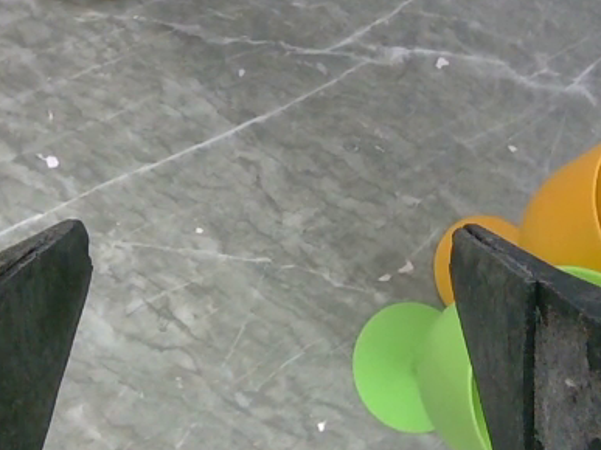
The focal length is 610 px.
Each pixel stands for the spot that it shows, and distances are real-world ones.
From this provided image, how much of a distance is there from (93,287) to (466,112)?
0.874ft

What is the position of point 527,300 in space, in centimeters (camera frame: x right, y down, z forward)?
(3.9, 1.3, 10.6)

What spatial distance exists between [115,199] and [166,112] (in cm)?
6.3

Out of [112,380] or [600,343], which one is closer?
[600,343]

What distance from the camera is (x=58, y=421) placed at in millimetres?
341

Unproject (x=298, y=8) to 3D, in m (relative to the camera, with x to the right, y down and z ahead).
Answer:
(-0.001, -0.150, 0.410)

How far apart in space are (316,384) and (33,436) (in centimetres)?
26.0

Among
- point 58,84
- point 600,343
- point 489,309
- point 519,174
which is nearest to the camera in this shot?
point 600,343

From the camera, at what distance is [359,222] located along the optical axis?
1.276 feet

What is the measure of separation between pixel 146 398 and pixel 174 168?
134mm

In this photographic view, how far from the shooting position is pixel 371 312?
0.380 metres

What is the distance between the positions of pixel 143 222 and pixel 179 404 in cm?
10.6

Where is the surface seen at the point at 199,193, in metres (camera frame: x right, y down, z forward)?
(-0.062, -0.020, 0.375)

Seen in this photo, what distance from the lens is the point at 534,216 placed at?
279 mm

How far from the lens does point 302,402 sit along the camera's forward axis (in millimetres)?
364

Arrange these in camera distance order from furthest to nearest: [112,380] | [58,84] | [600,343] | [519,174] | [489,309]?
[519,174]
[58,84]
[112,380]
[489,309]
[600,343]

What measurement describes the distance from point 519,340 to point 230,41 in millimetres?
331

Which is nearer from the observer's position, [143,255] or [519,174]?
[143,255]

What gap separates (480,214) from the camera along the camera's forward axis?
0.403 meters

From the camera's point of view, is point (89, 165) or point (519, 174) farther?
point (519, 174)

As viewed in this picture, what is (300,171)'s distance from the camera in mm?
389

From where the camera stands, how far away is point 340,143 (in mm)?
397

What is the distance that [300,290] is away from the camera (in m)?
0.375
